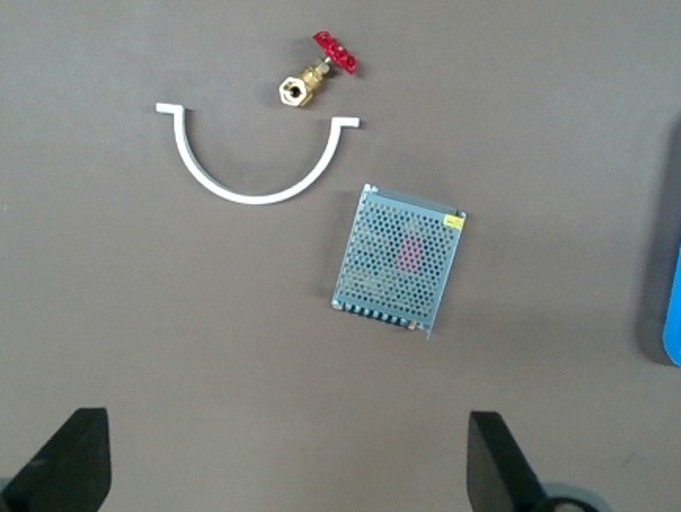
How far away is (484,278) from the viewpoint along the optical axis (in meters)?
0.63

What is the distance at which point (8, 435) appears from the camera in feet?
2.17

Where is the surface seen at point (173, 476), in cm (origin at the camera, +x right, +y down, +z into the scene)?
(-18.1, 23.8, 66.9)

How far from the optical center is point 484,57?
1.938ft

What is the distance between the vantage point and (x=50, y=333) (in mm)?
641

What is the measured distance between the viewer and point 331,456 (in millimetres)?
664

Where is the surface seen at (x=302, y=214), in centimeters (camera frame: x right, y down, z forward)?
(-3.9, -4.3, 61.9)

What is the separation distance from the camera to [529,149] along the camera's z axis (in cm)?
60.7

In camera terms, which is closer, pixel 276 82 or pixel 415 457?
pixel 276 82

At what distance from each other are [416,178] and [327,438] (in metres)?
0.29

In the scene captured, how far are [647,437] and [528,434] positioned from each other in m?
0.13

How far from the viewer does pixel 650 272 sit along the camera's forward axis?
62.9cm

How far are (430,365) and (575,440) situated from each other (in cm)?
17.5

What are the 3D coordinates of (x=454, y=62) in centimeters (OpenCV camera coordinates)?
(11.2, -19.2, 59.2)

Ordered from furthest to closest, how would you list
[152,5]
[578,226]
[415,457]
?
[415,457] > [578,226] > [152,5]

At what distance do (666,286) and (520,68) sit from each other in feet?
0.89

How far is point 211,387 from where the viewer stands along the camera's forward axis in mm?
651

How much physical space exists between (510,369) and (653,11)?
0.39 metres

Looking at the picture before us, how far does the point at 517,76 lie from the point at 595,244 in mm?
188

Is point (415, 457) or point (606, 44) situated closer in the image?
point (606, 44)

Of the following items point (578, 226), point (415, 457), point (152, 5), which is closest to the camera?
point (152, 5)

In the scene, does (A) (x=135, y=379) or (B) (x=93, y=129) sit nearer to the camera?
(B) (x=93, y=129)

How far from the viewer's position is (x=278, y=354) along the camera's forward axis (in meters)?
0.65
